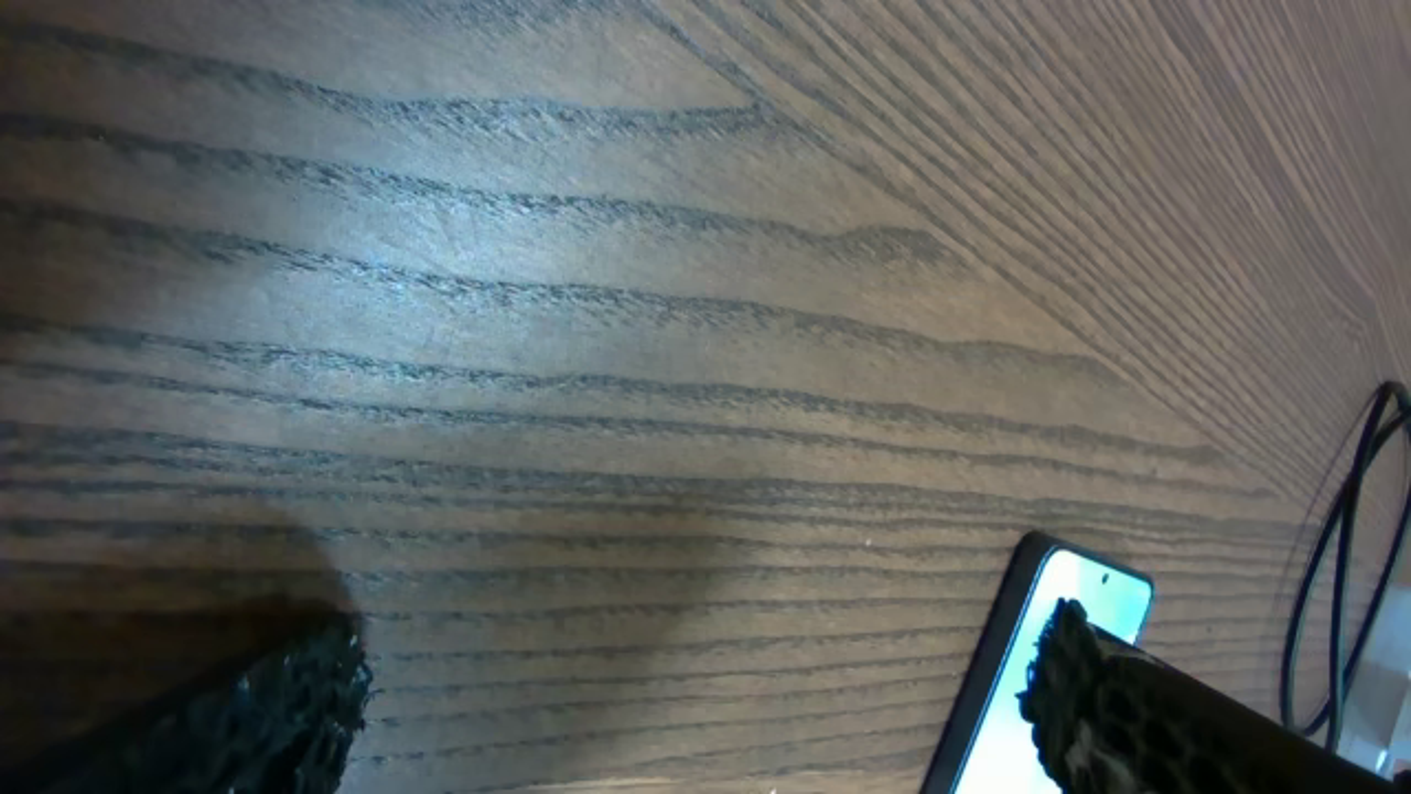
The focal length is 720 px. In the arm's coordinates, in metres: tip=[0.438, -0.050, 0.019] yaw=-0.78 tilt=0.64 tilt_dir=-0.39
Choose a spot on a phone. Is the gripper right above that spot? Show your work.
Phone: pixel (986, 757)
Where the gripper would land: (603, 570)
Offset right in the picture ~ 0.107 m
Offset up in the picture ~ -0.081 m
Picture right, in the arm's axes = (cos(yaw), sin(yaw)) = (cos(-0.78), sin(-0.78)) = (0.711, -0.703)
Picture up, in the arm's axes = (-sin(yaw), cos(yaw)) = (0.703, 0.711)
Move = offset right * picture right + offset up * picture up = 0.107 * (0.711, -0.703) + (-0.081) * (0.703, 0.711) = (0.019, -0.133) m
Goal = tip + move = (0.438, -0.050) + (0.019, -0.133) = (0.457, -0.183) m
Distance to move = sqrt(0.019**2 + (-0.133)**2) = 0.134 m
Lined up (within 0.02 m)? 0.134 >= 0.02, so no
